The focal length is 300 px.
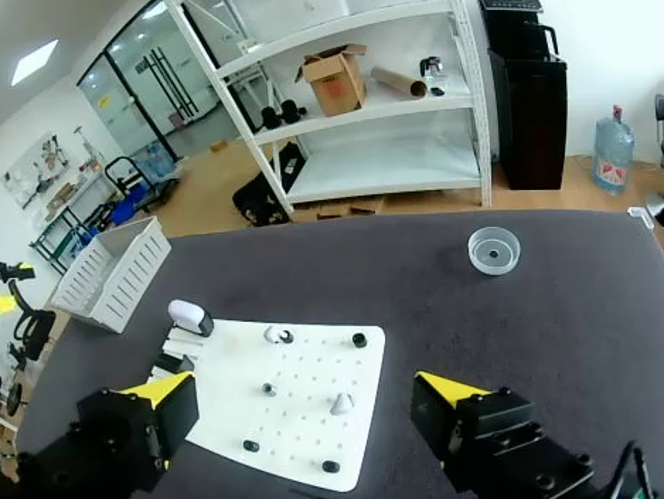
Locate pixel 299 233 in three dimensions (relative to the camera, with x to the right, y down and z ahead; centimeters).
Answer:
(-4.8, -2.4, 44.5)

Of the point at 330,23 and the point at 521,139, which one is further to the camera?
the point at 521,139

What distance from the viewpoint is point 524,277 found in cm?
27.3

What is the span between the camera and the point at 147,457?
0.175ft

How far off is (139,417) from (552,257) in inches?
14.73

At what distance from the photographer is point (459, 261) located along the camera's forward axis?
315 mm

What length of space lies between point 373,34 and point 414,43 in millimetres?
222

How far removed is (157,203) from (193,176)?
1.750 feet

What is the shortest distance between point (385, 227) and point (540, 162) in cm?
136.5

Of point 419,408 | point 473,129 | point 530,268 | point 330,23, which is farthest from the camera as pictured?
point 473,129

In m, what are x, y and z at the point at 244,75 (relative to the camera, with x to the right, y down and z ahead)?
(-0.936, -1.962, 2.840)

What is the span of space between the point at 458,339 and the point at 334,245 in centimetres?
20.4

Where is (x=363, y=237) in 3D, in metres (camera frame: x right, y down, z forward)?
(0.041, -0.016, 0.393)

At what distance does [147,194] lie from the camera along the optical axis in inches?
117.36

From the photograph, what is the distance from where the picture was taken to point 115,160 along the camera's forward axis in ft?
8.701

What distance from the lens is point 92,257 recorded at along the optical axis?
0.624 meters

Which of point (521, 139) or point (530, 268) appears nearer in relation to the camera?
point (530, 268)

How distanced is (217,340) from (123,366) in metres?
0.202

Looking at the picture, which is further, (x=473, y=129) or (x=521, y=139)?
(x=473, y=129)

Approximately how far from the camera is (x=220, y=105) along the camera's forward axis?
10.834 ft

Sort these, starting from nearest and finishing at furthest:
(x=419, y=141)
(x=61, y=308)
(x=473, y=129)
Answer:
1. (x=61, y=308)
2. (x=473, y=129)
3. (x=419, y=141)

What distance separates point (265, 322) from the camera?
0.344 metres

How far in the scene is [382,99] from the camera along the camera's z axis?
4.022 ft
